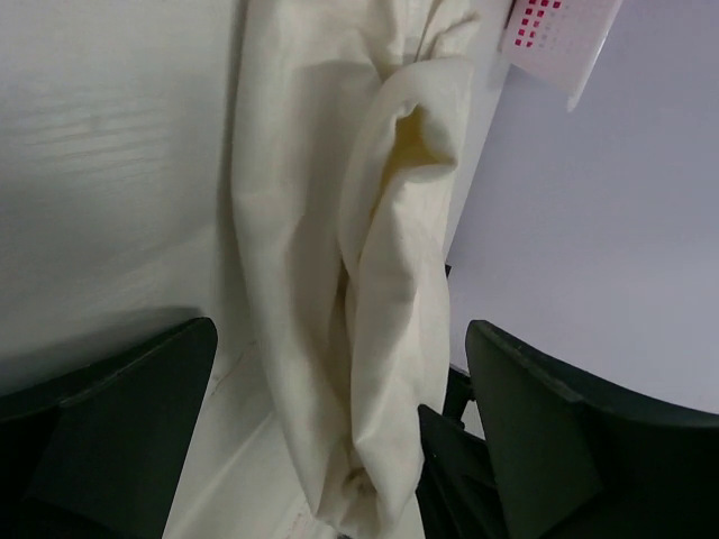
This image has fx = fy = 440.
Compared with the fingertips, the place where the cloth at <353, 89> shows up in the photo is higher.
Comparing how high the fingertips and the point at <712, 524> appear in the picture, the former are higher.
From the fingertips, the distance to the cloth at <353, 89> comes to 3 in.
